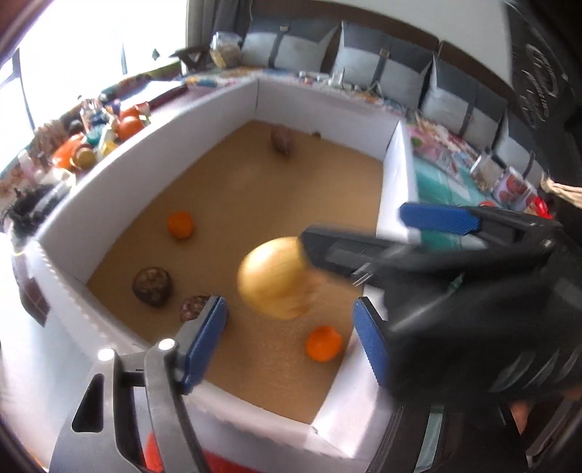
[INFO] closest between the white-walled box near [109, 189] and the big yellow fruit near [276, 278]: the big yellow fruit
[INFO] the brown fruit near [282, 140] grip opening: 1.5 inches
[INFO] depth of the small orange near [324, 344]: 6.7 inches
